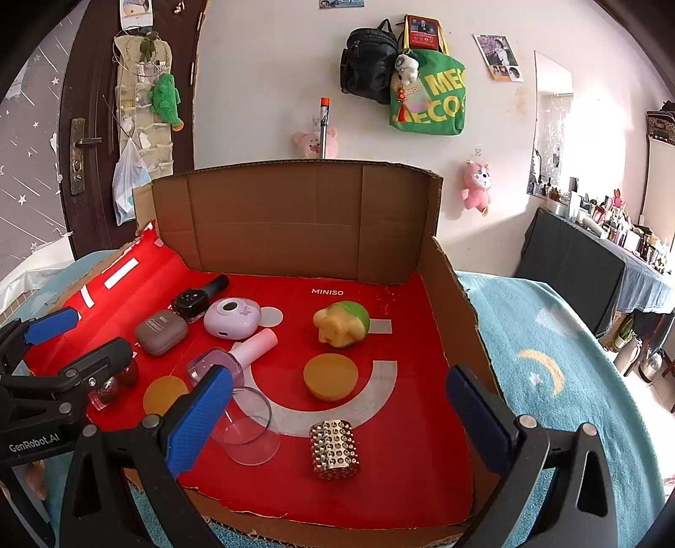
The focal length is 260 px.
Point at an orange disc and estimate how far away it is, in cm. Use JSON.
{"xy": [331, 375], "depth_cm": 16.8}
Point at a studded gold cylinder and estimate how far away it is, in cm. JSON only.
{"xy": [333, 448], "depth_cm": 11.7}
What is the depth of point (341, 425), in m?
0.130
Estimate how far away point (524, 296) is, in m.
0.302
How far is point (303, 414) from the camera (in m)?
0.158
